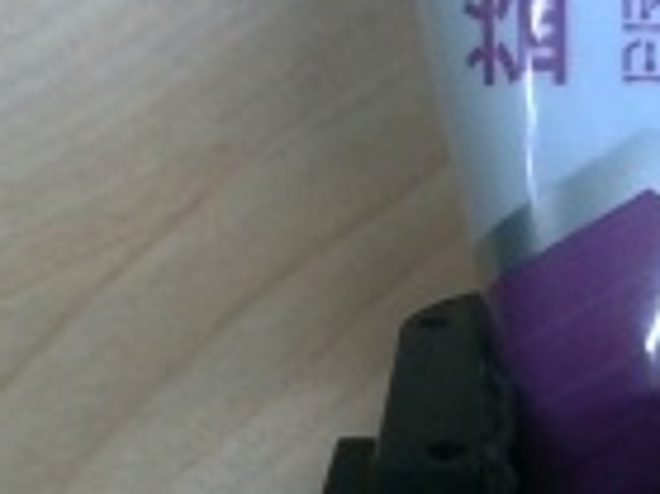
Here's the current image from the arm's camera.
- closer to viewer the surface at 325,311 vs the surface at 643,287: surface at 643,287
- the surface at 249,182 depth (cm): 13.1
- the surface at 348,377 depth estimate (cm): 13.2
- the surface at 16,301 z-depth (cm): 13.5
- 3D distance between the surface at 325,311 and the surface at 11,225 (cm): 3.9
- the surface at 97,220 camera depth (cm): 13.3
